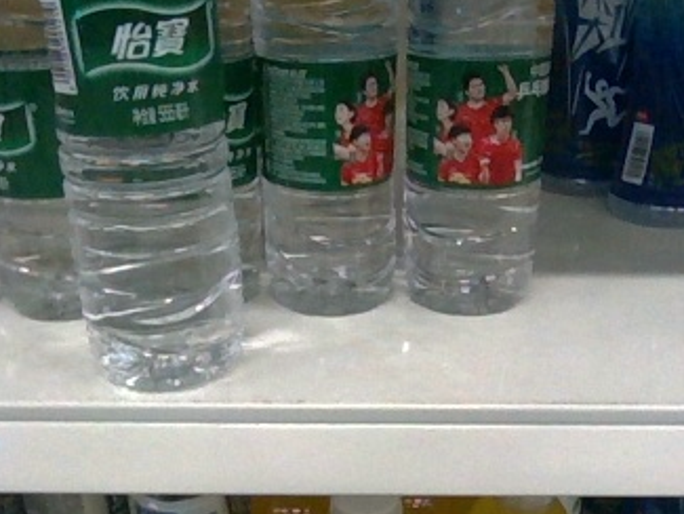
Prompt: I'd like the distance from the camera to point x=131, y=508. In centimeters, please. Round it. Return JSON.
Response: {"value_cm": 48}

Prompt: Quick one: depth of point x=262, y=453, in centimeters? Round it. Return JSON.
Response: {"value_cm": 32}

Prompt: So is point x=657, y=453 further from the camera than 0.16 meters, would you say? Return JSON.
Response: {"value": true}

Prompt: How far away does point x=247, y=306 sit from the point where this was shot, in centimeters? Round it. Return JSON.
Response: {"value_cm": 42}

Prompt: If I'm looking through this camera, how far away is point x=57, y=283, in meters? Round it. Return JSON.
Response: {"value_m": 0.40}

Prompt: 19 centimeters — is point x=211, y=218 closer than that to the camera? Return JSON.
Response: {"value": false}

